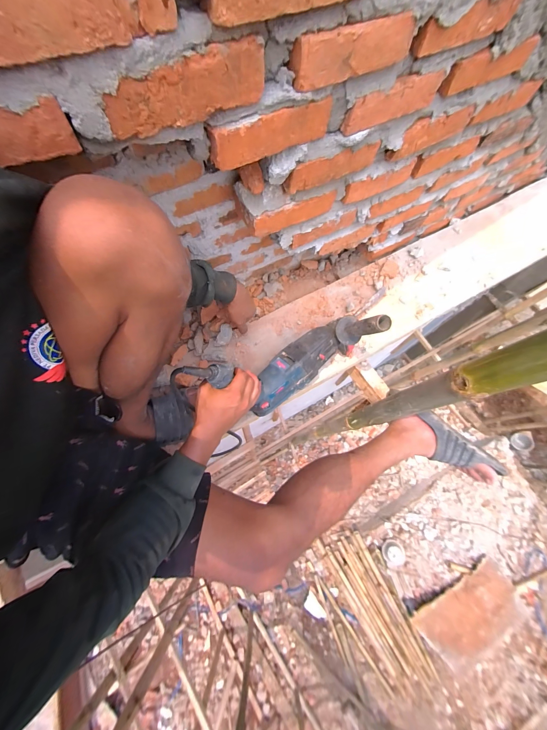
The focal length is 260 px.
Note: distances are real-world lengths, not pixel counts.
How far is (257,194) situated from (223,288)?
0.547ft

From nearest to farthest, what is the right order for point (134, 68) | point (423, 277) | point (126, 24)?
point (126, 24), point (134, 68), point (423, 277)

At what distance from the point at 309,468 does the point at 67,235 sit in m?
0.518

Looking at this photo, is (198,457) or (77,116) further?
(198,457)

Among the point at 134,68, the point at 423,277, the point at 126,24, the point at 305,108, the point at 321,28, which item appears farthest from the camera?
the point at 423,277

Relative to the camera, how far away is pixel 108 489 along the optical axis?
1.359 feet

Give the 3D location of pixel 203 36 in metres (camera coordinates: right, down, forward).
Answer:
(-0.062, -0.290, 0.228)

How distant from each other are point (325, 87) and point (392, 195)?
318 mm

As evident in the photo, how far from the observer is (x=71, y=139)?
0.235 m

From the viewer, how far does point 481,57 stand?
0.375 meters

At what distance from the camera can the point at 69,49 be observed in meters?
0.193

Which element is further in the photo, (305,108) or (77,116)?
(305,108)

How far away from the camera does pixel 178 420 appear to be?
527mm

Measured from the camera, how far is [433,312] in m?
0.698

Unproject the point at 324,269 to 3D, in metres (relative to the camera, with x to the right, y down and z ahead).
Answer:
(0.161, -0.299, 0.808)

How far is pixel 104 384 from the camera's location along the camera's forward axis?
34.0 centimetres

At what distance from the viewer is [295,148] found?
14.08 inches

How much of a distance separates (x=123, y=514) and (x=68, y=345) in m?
0.266

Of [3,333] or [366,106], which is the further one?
[366,106]

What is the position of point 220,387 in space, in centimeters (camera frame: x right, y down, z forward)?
(-9.0, 3.9, 44.2)

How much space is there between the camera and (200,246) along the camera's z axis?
54.1cm

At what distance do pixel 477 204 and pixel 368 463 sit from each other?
0.885 meters

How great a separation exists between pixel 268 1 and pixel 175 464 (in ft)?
1.736
